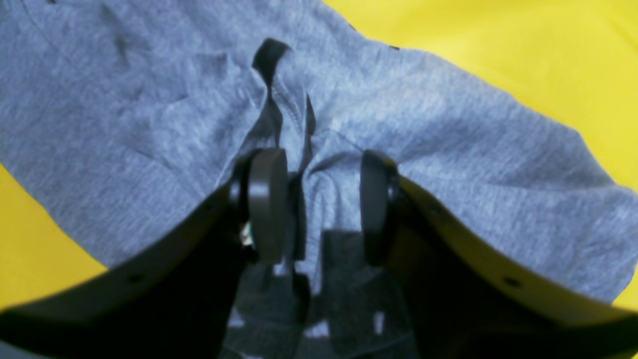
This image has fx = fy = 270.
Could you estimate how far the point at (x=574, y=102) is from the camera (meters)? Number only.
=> 0.162
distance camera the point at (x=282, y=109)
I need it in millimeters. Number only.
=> 128
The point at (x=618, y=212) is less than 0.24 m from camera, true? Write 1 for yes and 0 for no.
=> 1
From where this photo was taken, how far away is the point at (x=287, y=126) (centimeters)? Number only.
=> 12.8
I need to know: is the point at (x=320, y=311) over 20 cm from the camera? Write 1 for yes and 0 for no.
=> 0
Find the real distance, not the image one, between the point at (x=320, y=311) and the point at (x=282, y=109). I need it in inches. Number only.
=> 3.6
